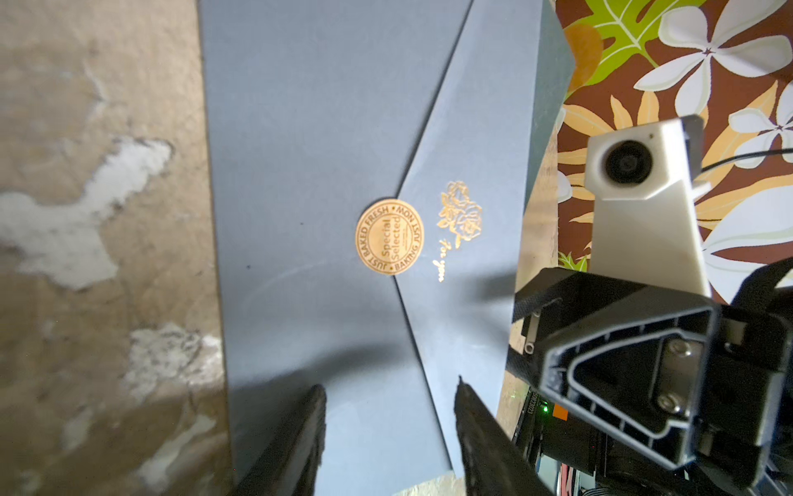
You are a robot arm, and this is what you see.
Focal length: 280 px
Q: how far are the fingertips from the envelope at <370, 102>? Roughly is fine.
Answer: 95 mm
You're looking through the wrist camera. How would you move to aim straight at the round gold seal at <389, 233>? Roughly is fine.
Answer: Left by 2 mm; up by 45 mm
How far is the round gold seal at <389, 233> in front of your fingers, counting only the gripper's forward direction? Roughly is fine.
Answer: 31 mm
